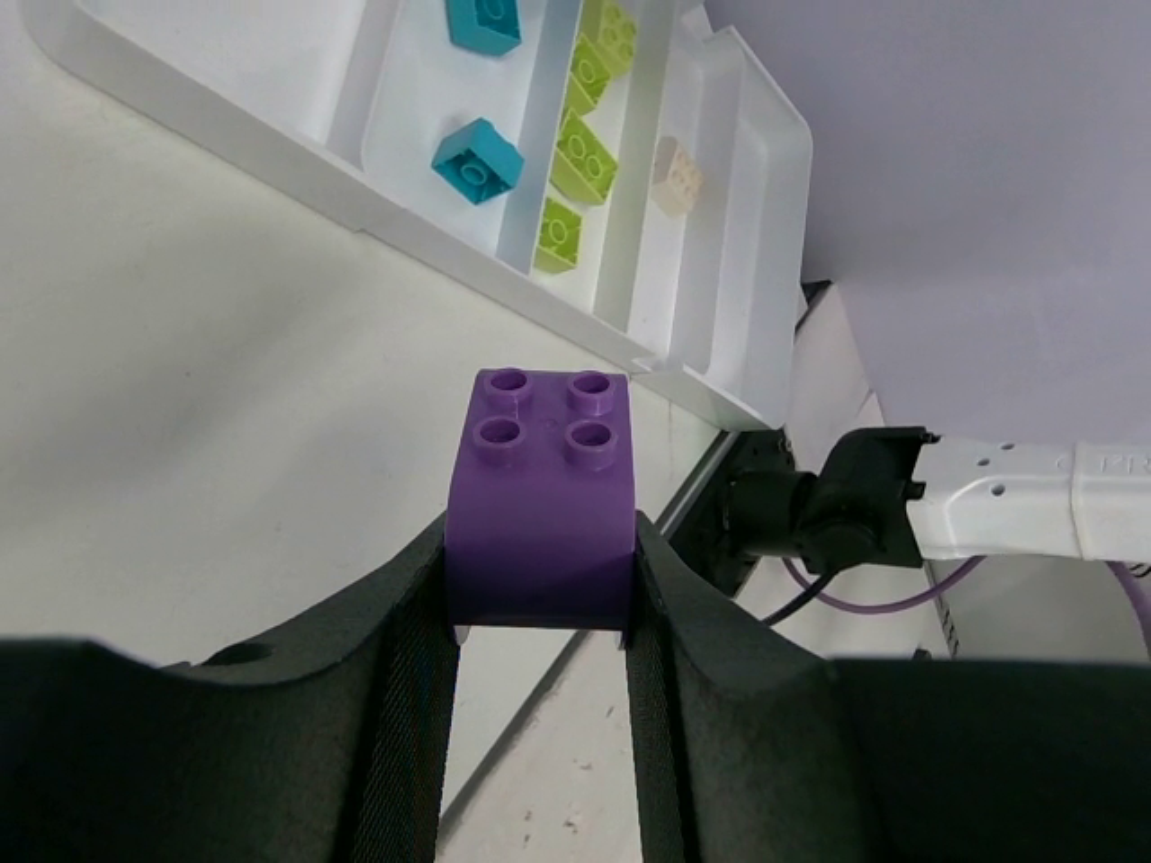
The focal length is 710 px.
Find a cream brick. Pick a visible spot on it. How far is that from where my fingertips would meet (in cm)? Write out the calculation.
Where the fingertips would meet: pixel (545, 519), depth ≈ 14.9 cm
Cream brick: pixel (678, 175), depth ≈ 47.4 cm
Forward = object depth − fingertip depth = 47.4 − 14.9 = 32.5 cm
Right of the fingertips ≈ 7.7 cm
Down from the fingertips ≈ -19.4 cm
Total distance = √(forward² + right² + down²) = √(32.5² + 7.7² + (-19.4)²) = 38.6 cm
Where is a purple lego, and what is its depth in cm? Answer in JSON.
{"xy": [542, 495], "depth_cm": 11.7}
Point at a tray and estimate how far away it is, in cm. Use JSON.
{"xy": [216, 126], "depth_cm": 26.0}
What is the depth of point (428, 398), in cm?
34.9
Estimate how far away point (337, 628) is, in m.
0.084
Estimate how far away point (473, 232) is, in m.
0.369
